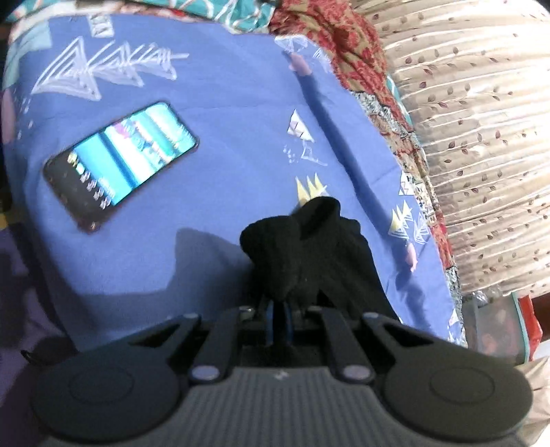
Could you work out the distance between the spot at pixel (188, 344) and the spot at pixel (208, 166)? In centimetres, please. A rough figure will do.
23cm
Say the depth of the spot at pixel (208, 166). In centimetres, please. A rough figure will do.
27cm
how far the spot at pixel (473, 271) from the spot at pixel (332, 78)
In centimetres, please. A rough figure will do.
148cm
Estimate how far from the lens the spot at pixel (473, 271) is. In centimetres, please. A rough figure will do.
131cm
